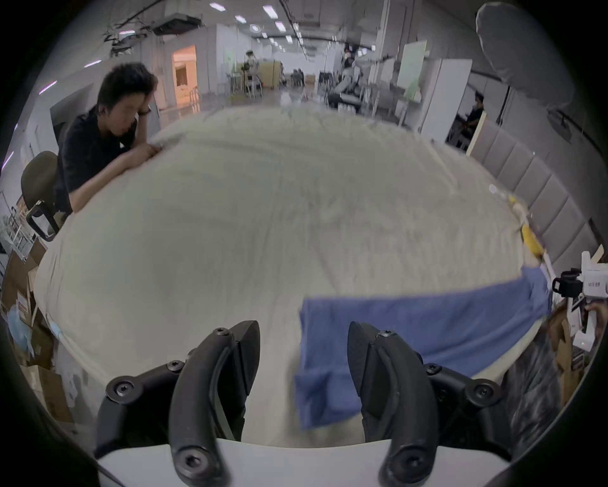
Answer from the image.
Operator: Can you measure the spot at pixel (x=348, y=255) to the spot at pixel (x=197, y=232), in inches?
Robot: roughly 8.2 in
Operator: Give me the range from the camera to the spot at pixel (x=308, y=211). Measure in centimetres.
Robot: roughly 26.7 cm
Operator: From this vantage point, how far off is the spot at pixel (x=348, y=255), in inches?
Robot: roughly 8.9 in
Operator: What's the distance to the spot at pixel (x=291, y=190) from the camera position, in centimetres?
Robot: roughly 29.6 cm
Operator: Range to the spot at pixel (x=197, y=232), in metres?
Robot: roughly 0.224 m
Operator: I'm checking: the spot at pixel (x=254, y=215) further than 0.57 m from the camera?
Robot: no
